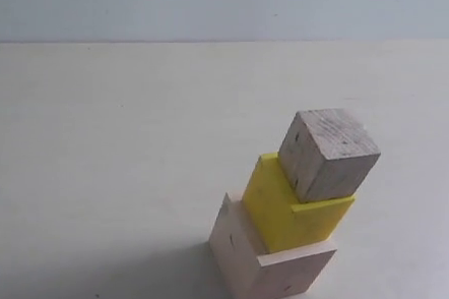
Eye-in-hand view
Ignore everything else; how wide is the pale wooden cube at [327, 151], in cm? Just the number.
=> 7.3
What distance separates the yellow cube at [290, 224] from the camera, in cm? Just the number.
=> 39.1
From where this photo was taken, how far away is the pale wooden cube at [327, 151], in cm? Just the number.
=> 34.7
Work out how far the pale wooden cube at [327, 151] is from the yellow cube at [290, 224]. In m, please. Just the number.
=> 0.071
